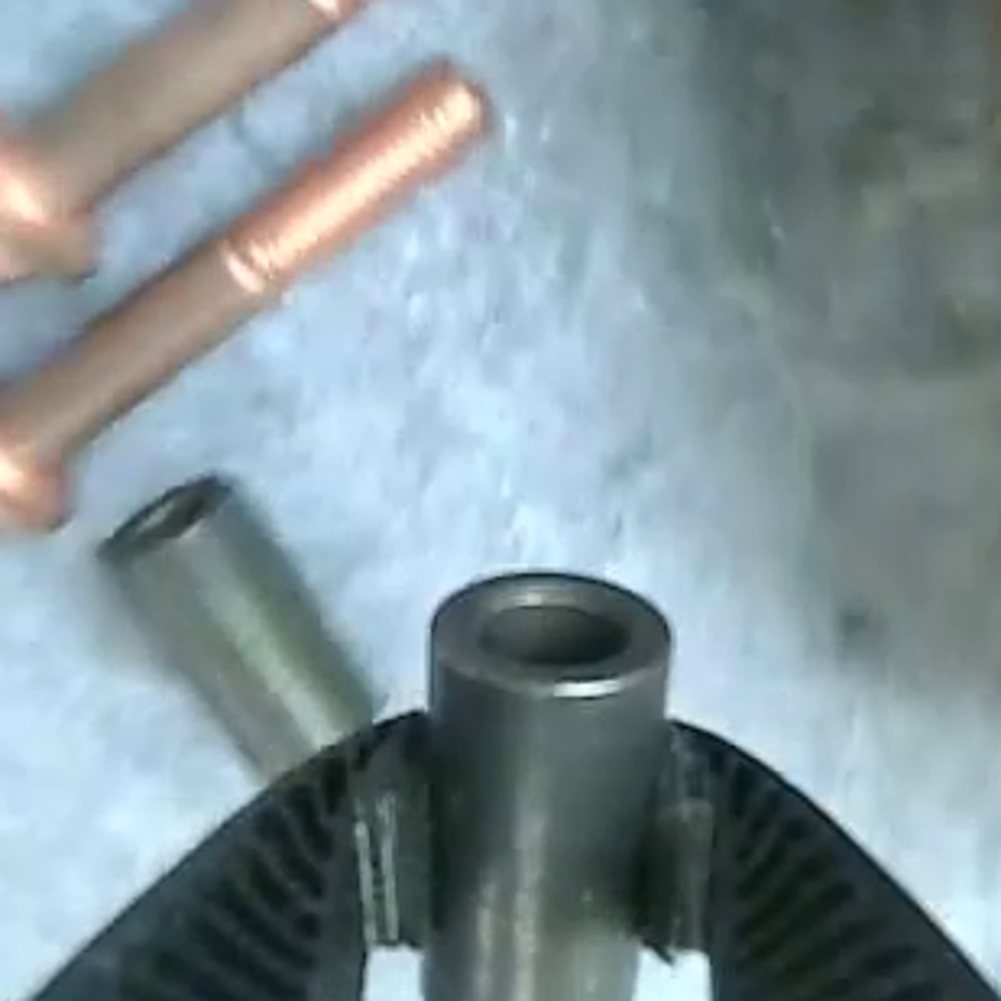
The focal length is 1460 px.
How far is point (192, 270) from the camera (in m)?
0.147
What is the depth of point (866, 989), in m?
0.093
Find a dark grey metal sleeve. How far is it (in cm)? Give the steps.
Pixel: (562, 979)
Opposite edges: (433, 813), (650, 819)
Size in pixels = √((650 - 433)² + (819 - 813)²) = 217 px
Actual size ≈ 1.7 cm
Depth = focal length × actual size / size in pixels = 1460 × 1.7 / 217 = 11.4 cm
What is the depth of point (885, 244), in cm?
15.0
